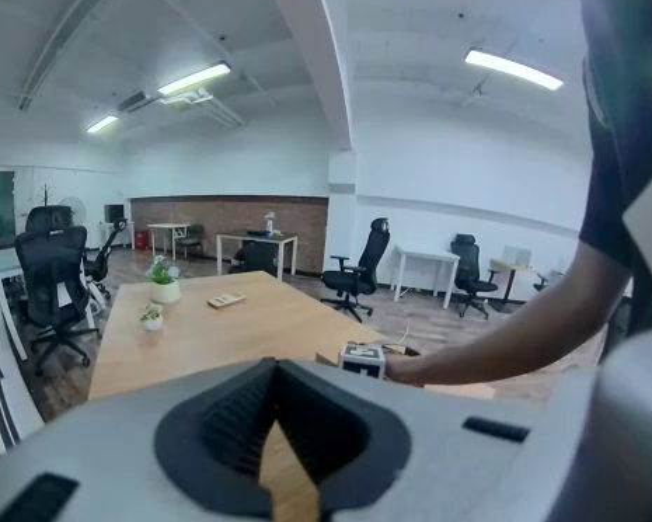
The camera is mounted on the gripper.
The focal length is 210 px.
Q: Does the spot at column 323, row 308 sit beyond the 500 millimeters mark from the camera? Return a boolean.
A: True
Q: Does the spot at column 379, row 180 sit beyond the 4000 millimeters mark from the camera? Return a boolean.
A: False
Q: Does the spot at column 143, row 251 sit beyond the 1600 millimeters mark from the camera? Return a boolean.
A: True
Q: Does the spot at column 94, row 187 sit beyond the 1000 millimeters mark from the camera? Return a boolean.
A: True
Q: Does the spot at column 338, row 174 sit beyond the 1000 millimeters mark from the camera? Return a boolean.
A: True
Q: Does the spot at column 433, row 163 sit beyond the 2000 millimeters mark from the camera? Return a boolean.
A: True
